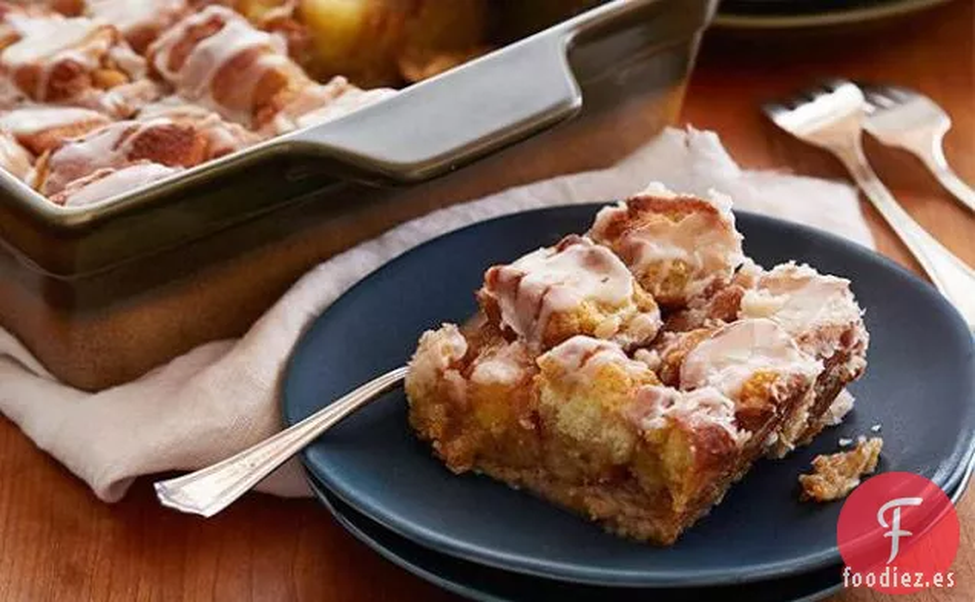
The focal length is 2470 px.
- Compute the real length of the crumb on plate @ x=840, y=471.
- 26 mm
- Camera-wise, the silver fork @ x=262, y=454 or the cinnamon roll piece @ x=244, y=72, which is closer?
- the silver fork
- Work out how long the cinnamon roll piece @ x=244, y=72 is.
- 67 mm
